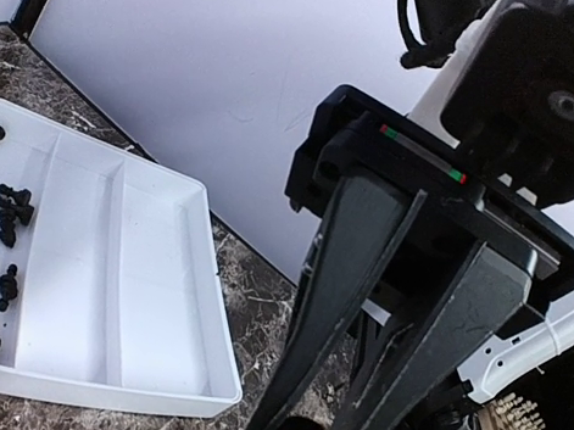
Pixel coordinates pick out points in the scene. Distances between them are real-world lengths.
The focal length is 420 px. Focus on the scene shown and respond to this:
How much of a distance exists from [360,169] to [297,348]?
0.05 m

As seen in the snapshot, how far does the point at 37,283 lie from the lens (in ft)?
0.99

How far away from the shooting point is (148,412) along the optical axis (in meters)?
0.29

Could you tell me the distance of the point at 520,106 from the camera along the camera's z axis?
61mm

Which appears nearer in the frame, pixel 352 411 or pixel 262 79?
pixel 352 411

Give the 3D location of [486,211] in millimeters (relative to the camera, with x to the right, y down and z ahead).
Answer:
(60, -2, 117)

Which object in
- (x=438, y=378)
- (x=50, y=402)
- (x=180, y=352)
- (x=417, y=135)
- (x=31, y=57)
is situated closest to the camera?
(x=438, y=378)

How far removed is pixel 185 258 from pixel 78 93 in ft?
0.95

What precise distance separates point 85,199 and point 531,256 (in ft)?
1.32

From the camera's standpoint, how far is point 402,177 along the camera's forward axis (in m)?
0.11

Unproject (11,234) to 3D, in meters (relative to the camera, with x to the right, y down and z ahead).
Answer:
(-0.234, 0.013, 0.303)

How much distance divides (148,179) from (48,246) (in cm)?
15.3

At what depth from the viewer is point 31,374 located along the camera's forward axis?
22.1 centimetres

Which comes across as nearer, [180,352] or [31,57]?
[180,352]

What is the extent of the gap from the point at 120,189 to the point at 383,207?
384mm

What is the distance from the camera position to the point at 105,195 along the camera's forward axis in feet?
1.39

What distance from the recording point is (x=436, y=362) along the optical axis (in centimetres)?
9.5

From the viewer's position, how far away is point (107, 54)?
1.832ft

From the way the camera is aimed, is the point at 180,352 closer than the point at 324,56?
Yes

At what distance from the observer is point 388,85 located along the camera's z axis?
504 millimetres

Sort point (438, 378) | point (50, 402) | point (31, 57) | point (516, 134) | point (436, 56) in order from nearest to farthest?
point (516, 134)
point (438, 378)
point (436, 56)
point (50, 402)
point (31, 57)

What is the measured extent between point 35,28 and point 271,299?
22.52 inches

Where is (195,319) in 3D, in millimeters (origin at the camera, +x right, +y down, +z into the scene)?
(-91, 102, 398)
